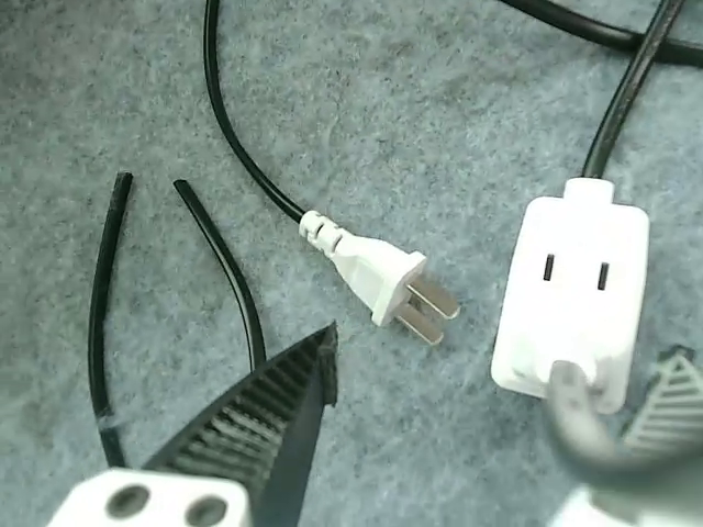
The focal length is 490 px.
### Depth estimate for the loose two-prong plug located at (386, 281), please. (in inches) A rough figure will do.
Around 5in

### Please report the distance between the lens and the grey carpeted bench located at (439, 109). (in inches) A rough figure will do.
Around 6in

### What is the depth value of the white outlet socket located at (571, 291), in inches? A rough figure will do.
Around 5in

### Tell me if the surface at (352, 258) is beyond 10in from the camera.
Nope

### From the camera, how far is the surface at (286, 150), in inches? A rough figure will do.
Around 6in

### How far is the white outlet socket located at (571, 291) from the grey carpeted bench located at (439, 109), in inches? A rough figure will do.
Around 3in

